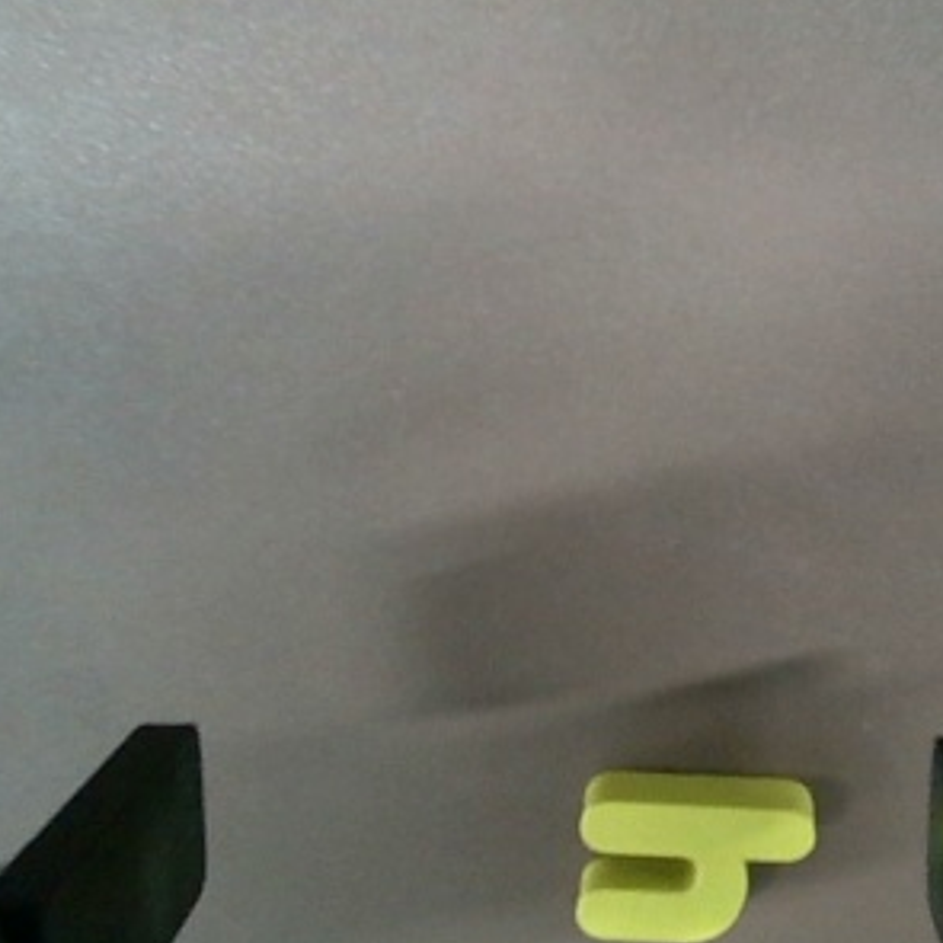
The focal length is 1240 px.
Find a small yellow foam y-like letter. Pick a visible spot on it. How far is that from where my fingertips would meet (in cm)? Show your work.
Where the fingertips would meet: pixel (568, 795), depth ≈ 16.4 cm
Small yellow foam y-like letter: pixel (676, 839), depth ≈ 17.8 cm
Ahead = object depth - fingertip depth = 17.8 - 16.4 = 1.4 cm
Right of the fingertips ≈ 1.5 cm
Down from the fingertips ≈ 1.1 cm
Straight-line distance = √(ahead² + right² + down²) = √(1.4² + 1.5² + 1.1²) = 2.3 cm
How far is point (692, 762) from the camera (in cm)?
18.3
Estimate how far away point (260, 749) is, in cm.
18.3
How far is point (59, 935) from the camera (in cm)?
11.5
